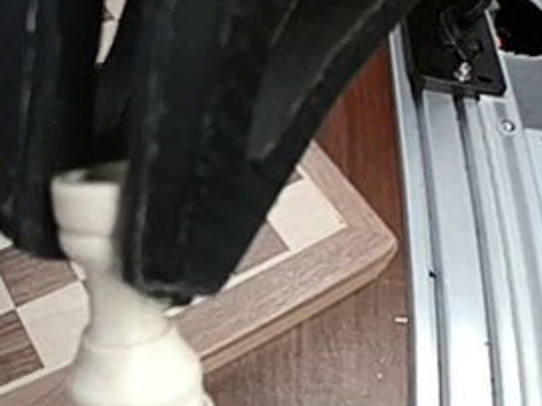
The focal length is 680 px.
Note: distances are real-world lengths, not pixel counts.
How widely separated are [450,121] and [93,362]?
0.38m

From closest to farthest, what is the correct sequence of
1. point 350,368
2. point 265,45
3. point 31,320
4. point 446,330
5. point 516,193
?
point 265,45, point 31,320, point 350,368, point 446,330, point 516,193

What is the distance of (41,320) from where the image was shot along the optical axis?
267mm

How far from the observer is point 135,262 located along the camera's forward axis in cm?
6.7

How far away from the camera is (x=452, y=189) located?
0.39 meters

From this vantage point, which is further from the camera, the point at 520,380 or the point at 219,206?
the point at 520,380

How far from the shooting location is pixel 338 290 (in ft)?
1.04

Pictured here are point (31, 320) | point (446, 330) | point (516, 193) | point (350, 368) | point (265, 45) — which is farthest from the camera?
point (516, 193)

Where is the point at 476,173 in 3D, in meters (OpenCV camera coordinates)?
(0.124, -0.016, 0.395)

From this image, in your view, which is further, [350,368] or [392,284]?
[392,284]

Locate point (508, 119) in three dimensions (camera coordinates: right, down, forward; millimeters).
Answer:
(158, -51, 427)

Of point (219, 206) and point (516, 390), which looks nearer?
point (219, 206)

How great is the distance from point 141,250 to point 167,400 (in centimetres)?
2.0

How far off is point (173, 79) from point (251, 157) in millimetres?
16

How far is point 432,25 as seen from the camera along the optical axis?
454 mm

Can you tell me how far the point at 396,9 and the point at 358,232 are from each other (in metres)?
0.24

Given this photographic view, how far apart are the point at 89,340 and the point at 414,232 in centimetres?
30.3

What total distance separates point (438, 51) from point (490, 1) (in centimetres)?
6.4

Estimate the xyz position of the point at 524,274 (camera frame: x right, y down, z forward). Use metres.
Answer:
(0.141, 0.041, 0.357)

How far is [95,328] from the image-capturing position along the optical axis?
0.07 metres

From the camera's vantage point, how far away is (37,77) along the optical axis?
69mm

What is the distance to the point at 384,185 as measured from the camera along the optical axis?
0.38m

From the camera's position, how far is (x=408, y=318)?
33.3cm
